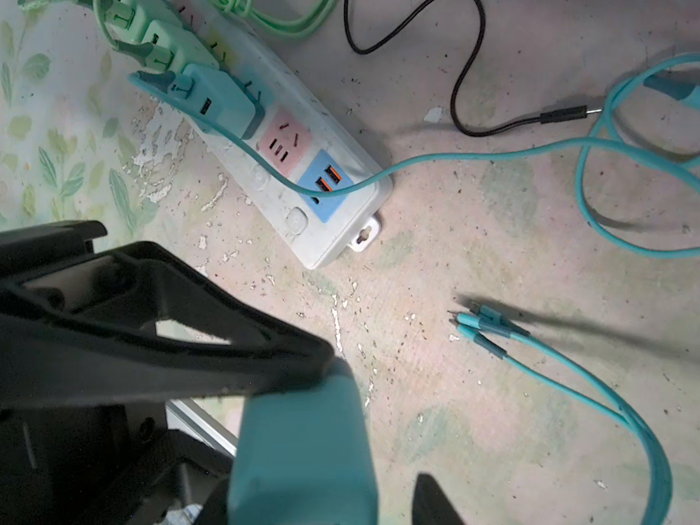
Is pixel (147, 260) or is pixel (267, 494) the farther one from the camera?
Pixel (147, 260) is farther.
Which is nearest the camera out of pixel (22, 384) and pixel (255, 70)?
That would be pixel (22, 384).
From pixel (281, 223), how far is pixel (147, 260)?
approx 0.181 m
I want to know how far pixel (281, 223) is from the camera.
Looks like 0.305 m.
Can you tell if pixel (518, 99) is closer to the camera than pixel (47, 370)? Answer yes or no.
No.
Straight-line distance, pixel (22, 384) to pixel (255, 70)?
It's about 0.258 m.
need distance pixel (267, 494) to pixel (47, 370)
I get 0.055 m.
